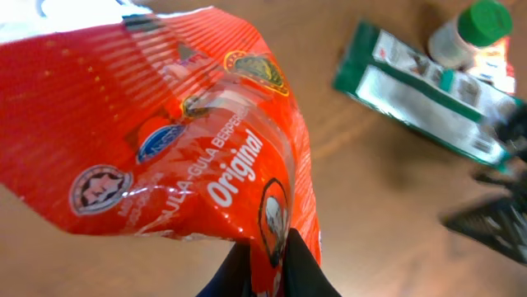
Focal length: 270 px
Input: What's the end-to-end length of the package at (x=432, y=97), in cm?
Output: Estimated 23.9 centimetres.
